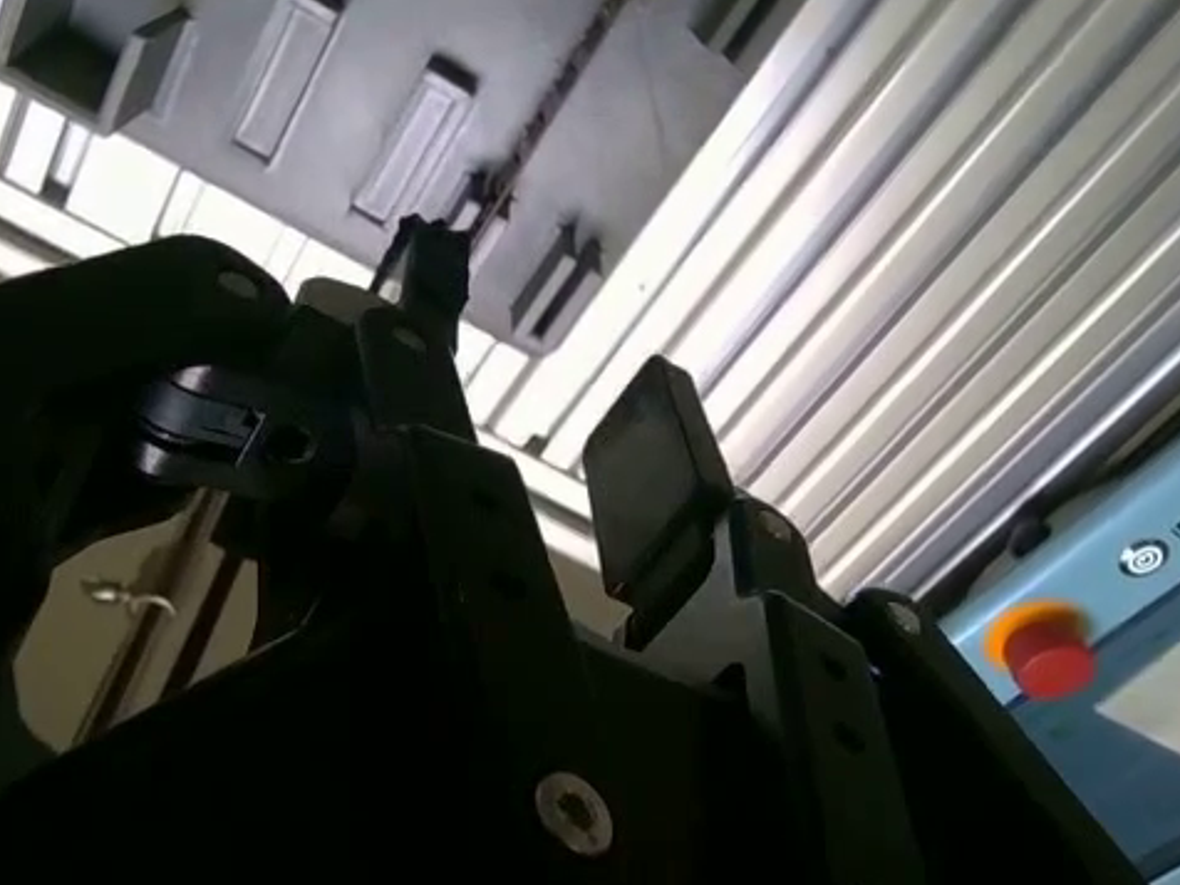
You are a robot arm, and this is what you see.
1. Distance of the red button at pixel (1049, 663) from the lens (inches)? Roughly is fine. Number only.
14
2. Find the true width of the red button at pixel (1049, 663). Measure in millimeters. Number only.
27
